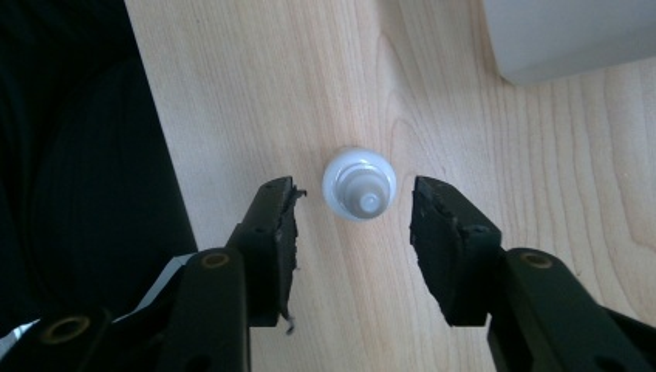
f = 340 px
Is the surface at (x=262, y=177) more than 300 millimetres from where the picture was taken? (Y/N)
N
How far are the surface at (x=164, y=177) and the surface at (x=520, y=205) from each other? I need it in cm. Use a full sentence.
Going straight from the surface at (x=164, y=177) to the surface at (x=520, y=205) covers 24.4 centimetres.
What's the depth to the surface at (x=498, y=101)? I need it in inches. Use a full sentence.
The camera is separated from the surface at (x=498, y=101) by 7.0 inches.
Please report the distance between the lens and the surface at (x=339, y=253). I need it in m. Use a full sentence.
The camera is separated from the surface at (x=339, y=253) by 0.191 metres.
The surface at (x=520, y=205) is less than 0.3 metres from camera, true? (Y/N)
Y
